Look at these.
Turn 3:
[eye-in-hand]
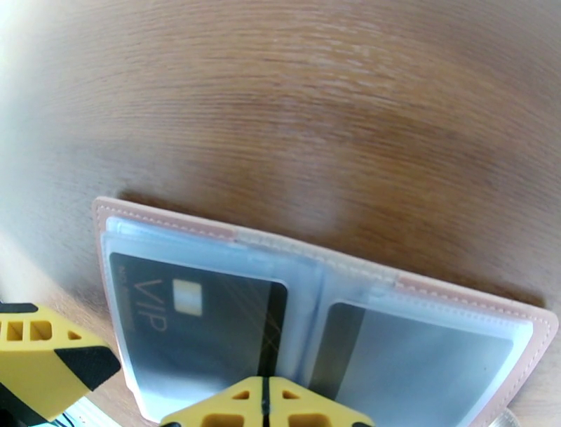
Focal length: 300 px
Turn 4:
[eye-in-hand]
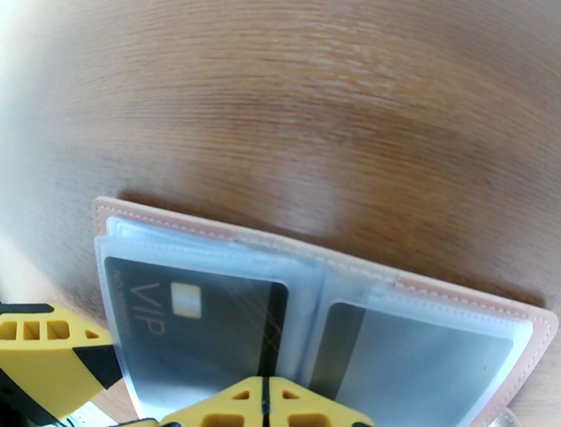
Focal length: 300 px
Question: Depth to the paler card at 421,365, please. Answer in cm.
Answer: 6.7cm

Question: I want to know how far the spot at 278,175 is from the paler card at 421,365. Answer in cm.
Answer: 6.4cm

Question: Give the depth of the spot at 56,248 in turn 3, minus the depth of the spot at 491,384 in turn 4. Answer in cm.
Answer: 6.2cm

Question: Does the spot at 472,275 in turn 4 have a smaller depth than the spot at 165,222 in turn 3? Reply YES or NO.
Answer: YES

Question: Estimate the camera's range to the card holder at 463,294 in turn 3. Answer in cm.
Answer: 6.1cm

